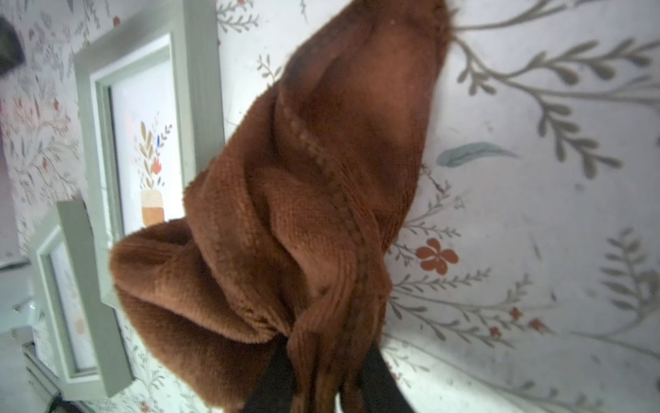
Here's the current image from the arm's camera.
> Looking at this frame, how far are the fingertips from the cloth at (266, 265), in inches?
1.5
